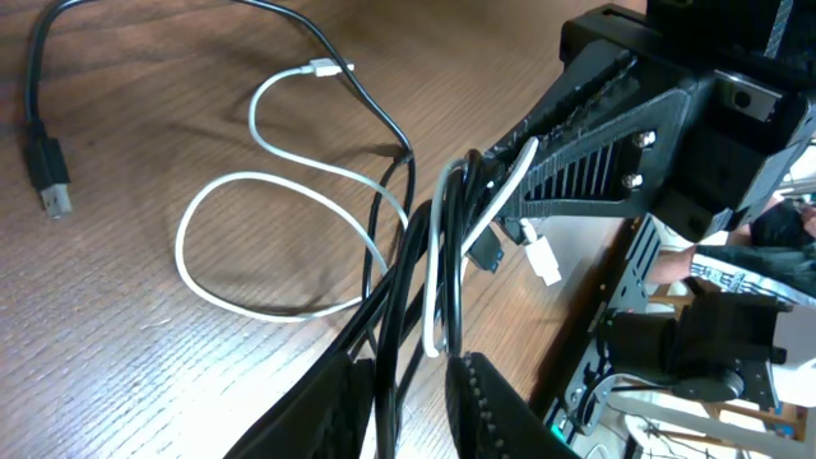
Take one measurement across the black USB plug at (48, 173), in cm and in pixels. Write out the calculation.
Real size ≈ 4.2 cm
Edge pixels: (33, 123), (61, 215)
Size in the image = √((61 − 33)² + (215 − 123)²) = 96 px
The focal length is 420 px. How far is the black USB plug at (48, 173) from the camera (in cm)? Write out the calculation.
Depth = focal length × real size ÷ size in the image = 420 × 4.2 ÷ 96 = 18.4 cm
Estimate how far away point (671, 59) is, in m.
0.149
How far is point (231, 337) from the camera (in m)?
0.231
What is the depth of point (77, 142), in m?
0.193
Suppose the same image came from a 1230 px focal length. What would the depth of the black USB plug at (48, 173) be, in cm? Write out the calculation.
Depth = focal length × real size ÷ size in the image = 1230 × 4.2 ÷ 96 = 53.8 cm
